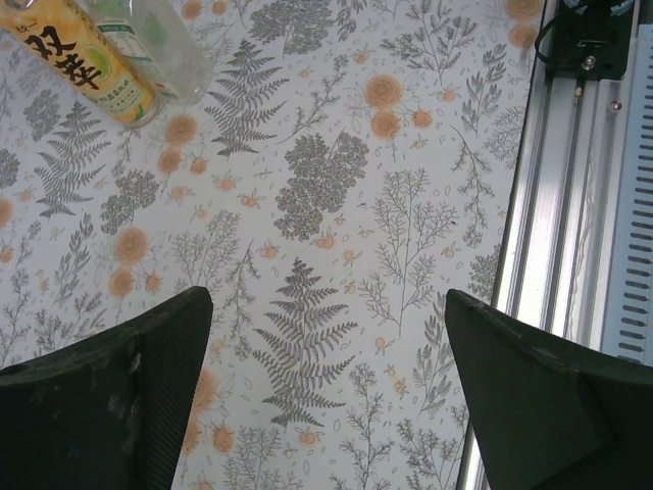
Give an estimate of the distance between the aluminium rail @ (556, 204) and the surface at (131, 443). Use m.
Approximately 0.398 metres.
Camera distance of the aluminium rail @ (556, 204), in m?
Approximately 0.375 metres.
Please report the distance between the lens and the surface at (584, 352). Use m.
Approximately 0.085 metres.
Measure the surface at (551, 372) to the surface at (534, 377), straight line. Use m.
Approximately 0.008 metres.
is the surface at (195, 233) nearer to camera compared to the surface at (551, 372)
Write 1 for yes and 0 for no.
0
In this image, which is closer: the surface at (96, 206) or the surface at (534, 377)?
The surface at (534, 377).
how far between the surface at (584, 352) and the surface at (237, 169)
Use m.
Approximately 0.404 metres.
Is the surface at (237, 169) farther from the camera than the surface at (131, 443)? Write 1 for yes and 0 for no.
1
